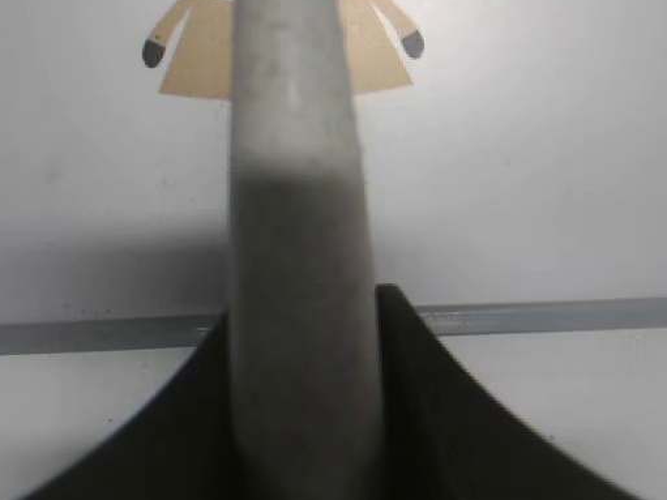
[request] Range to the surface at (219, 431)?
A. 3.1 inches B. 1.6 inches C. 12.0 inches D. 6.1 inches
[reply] A.
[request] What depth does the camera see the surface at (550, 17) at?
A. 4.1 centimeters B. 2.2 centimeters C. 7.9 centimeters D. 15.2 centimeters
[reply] D.
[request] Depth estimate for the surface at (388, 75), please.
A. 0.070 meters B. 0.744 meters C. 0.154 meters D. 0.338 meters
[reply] C.
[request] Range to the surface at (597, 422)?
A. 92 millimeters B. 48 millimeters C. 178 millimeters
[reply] C.
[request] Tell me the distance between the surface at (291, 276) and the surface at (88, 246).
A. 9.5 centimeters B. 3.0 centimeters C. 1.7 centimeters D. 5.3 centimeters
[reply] A.
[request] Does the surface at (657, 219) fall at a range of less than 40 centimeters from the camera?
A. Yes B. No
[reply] A.
